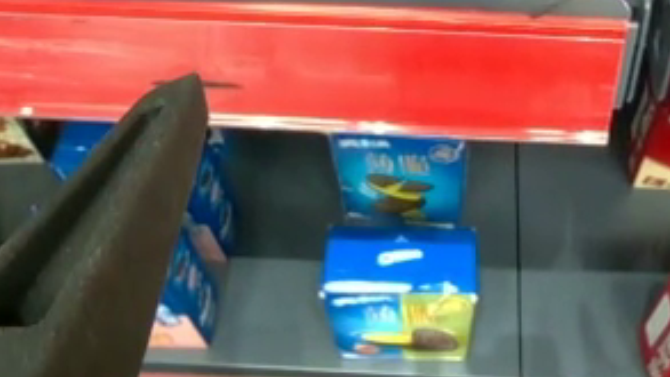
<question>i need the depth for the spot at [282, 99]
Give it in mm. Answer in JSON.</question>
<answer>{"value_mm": 232}</answer>
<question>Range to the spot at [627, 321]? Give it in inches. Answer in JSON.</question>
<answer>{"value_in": 22.4}</answer>
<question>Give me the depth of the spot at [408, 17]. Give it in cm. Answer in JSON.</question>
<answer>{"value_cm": 21.0}</answer>
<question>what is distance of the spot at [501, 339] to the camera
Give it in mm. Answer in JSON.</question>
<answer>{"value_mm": 577}</answer>
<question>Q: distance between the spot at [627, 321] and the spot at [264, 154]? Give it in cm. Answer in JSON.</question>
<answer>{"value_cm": 33.5}</answer>
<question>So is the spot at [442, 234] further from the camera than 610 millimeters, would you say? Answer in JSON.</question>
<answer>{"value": false}</answer>
